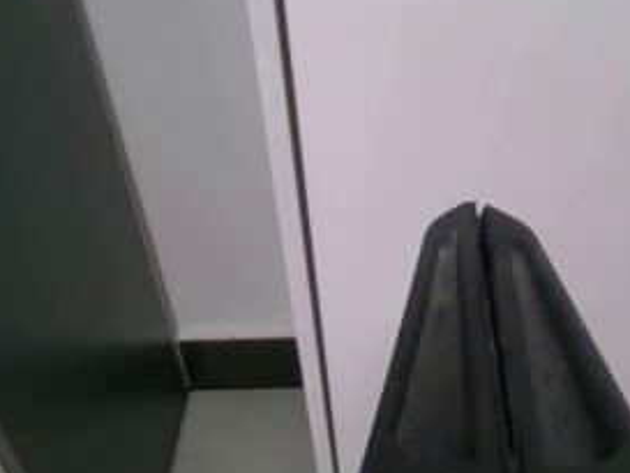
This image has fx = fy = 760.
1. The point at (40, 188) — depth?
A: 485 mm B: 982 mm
A
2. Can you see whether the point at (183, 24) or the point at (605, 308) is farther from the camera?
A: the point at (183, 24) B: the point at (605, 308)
A
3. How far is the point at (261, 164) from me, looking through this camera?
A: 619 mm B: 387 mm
A
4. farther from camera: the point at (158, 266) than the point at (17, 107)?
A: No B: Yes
B
